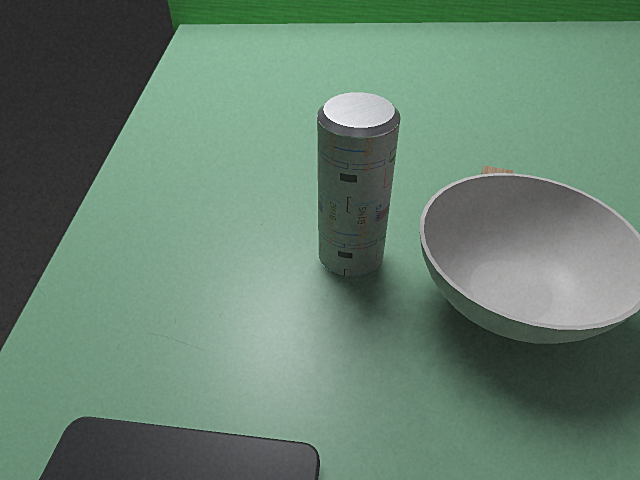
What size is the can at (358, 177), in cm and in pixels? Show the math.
Real size ~ 13.7 cm
Edge pixels: (358, 92), (358, 276)
Apparent size = 276 - 92 = 184 px
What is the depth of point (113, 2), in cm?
366.7
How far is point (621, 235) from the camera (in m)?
0.34
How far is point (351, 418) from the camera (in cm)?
29.8
